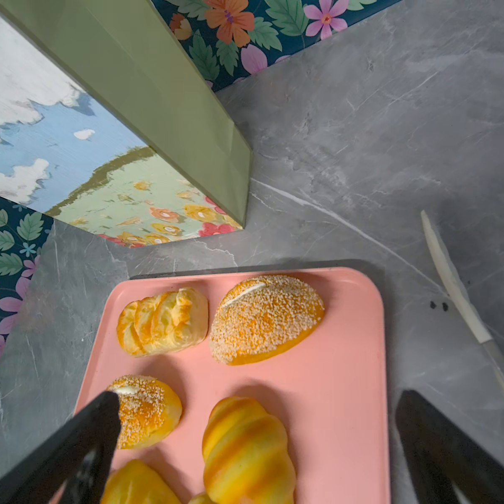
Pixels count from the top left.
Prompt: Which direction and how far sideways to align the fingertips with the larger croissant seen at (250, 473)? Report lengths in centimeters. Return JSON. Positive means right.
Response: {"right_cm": -0.3}

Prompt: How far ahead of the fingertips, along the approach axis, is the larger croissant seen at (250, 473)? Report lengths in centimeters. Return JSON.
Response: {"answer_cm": 4.6}

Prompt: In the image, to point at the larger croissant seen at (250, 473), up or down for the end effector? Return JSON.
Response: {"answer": "down"}

